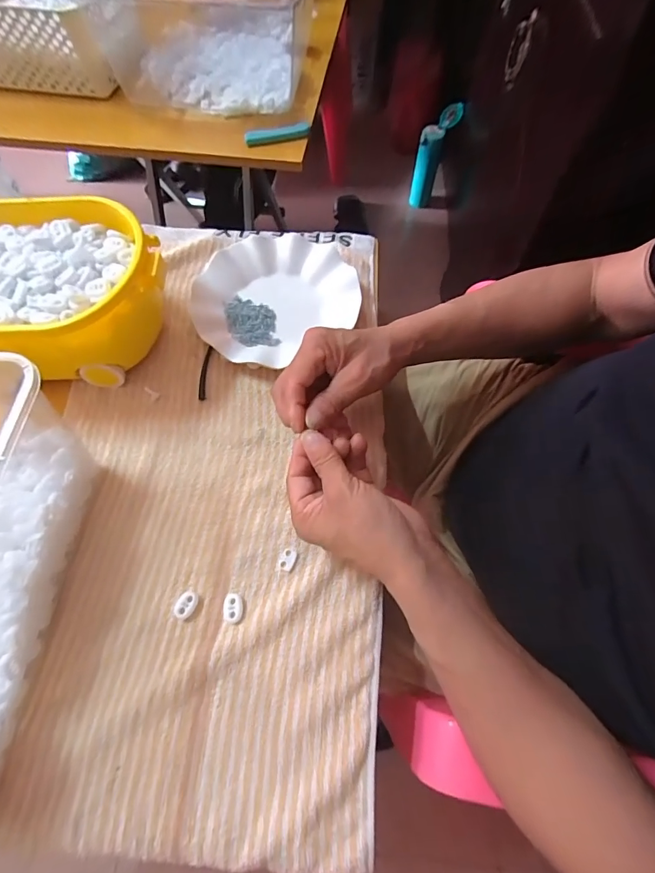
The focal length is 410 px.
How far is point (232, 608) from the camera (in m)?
0.333
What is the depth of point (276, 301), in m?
0.457
